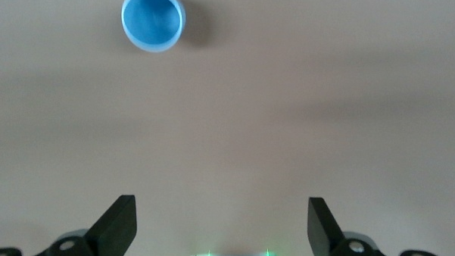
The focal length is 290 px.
Projected onto the approach axis, the distance from the fingertips to the cup comes to 33cm.
Relative to the jaws, the side-to-side position of the cup is 13cm left.
